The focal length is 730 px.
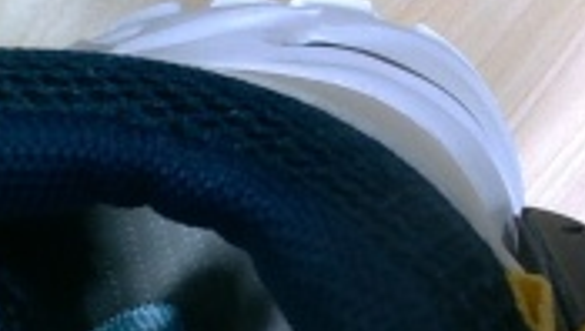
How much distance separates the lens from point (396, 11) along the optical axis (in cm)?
24.7

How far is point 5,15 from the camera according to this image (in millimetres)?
236

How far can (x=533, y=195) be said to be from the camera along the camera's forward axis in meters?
0.260

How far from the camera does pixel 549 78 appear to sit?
0.255m

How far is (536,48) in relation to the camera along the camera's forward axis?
9.95 inches

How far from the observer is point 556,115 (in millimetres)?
257

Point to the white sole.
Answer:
[359,58]

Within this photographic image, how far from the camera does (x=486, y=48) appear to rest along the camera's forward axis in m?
0.251

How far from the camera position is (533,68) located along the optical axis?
0.832ft
